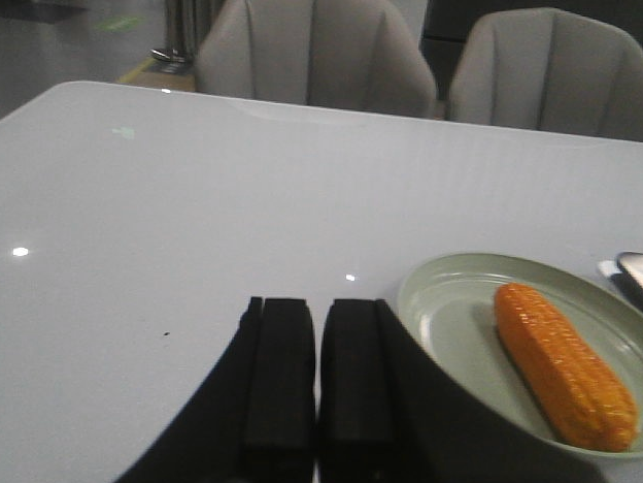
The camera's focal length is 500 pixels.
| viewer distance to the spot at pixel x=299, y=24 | 42.6 inches. |
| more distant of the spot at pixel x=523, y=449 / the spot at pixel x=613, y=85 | The spot at pixel x=613, y=85. |
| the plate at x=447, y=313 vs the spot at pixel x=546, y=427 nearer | The spot at pixel x=546, y=427. |
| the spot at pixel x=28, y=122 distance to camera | 26.3 inches. |
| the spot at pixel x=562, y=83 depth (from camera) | 44.8 inches. |
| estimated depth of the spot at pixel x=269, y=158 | 25.7 inches. |
